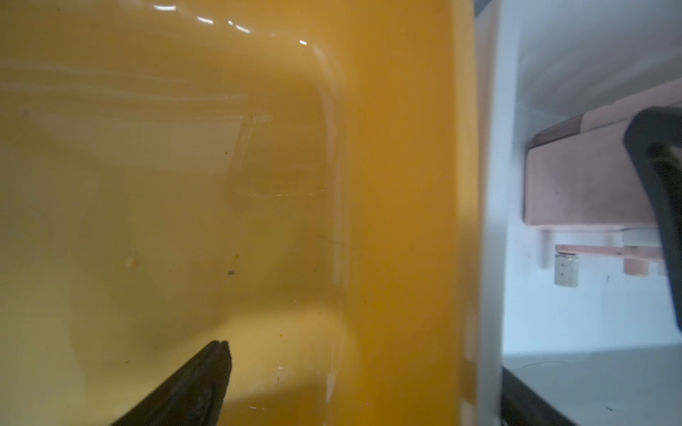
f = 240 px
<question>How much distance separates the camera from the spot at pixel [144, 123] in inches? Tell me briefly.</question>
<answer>4.0 inches or so.</answer>
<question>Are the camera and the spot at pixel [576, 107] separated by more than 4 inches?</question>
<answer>Yes.</answer>
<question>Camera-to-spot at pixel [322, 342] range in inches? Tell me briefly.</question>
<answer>Close to 4.8 inches.</answer>
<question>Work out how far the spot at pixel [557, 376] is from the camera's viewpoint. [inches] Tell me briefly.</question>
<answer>Close to 6.6 inches.</answer>
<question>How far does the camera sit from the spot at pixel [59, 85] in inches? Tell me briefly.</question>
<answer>Estimated at 3.7 inches.</answer>
